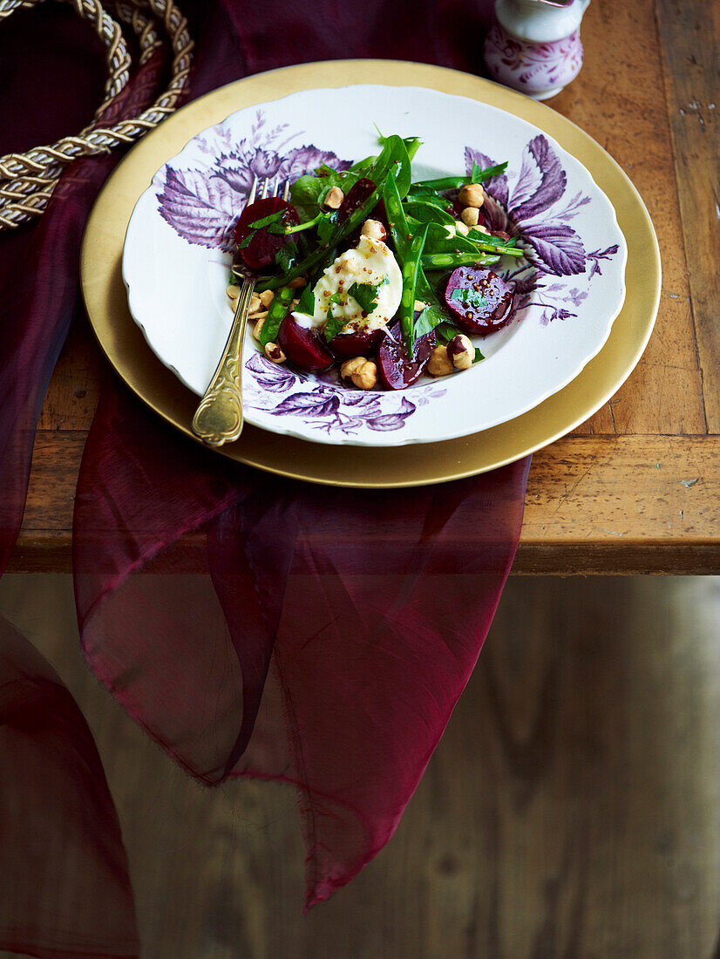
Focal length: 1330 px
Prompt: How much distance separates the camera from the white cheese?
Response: The camera is 74cm from the white cheese.

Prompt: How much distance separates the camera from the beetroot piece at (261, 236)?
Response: The camera is 77cm from the beetroot piece at (261, 236).

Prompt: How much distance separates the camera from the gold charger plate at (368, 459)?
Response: The camera is 70cm from the gold charger plate at (368, 459).

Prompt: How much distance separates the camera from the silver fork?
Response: The camera is 71cm from the silver fork.

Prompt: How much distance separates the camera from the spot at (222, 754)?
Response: The camera is 71cm from the spot at (222, 754).

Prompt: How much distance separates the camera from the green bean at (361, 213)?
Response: The camera is 76cm from the green bean at (361, 213).

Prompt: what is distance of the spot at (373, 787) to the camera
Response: It's roughly 71cm from the lens.

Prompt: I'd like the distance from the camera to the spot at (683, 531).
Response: I'd say 72cm.

